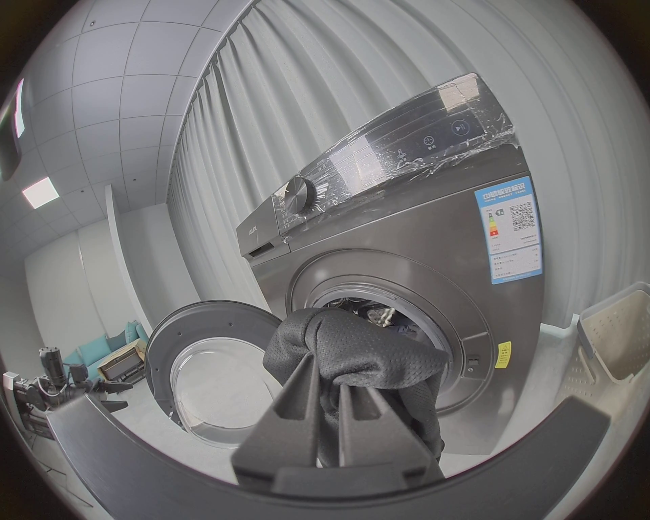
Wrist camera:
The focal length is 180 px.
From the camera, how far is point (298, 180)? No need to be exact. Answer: 27 cm
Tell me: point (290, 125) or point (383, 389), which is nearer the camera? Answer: point (383, 389)
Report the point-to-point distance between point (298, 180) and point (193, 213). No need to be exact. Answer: 259 cm
